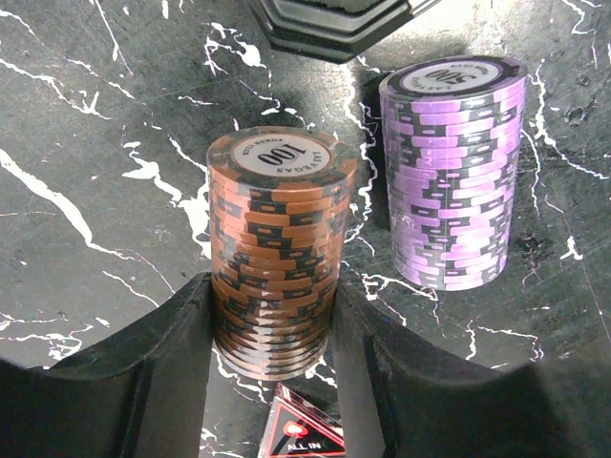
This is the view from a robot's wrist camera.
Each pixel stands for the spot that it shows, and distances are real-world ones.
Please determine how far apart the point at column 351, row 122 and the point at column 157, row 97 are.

~6.8 centimeters.

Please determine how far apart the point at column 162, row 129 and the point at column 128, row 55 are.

~2.6 centimeters.

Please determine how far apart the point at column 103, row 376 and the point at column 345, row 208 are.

~7.1 centimeters.

